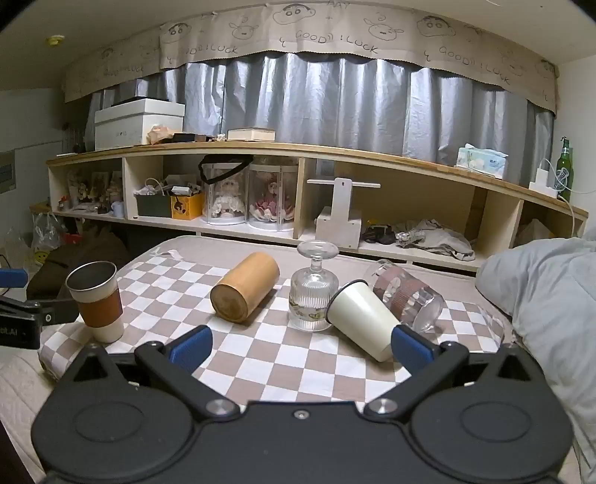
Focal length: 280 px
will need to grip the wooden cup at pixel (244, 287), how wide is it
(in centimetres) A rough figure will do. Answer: About 7 centimetres.
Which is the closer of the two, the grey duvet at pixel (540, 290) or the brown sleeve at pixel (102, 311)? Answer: The brown sleeve.
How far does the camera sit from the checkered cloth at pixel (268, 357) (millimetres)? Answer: 358 millimetres or so.
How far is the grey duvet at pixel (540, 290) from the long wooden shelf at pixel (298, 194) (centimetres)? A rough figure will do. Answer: Best guess: 71 centimetres.
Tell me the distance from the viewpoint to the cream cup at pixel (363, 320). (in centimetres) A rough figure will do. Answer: 36 centimetres from the camera.
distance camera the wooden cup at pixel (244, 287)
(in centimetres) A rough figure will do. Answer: Estimated at 40 centimetres.
